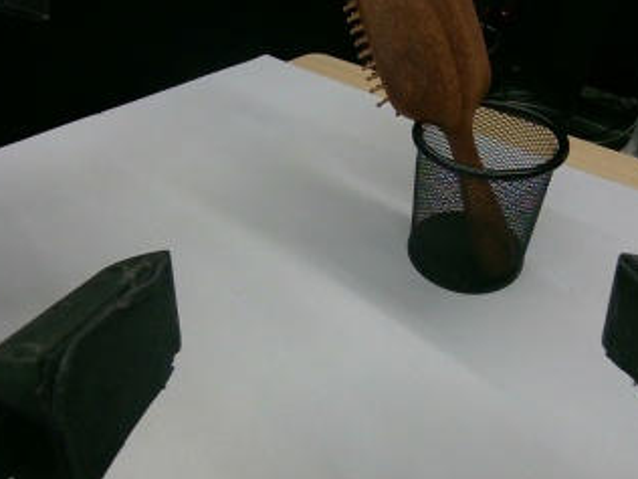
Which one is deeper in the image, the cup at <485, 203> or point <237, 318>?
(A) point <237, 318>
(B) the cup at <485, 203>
(A)
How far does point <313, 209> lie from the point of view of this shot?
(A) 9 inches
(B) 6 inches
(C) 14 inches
(C)
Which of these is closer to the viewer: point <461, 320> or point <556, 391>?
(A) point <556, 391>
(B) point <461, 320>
(A)
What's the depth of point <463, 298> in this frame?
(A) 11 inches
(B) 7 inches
(A)
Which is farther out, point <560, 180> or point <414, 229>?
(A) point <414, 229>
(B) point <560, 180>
(B)
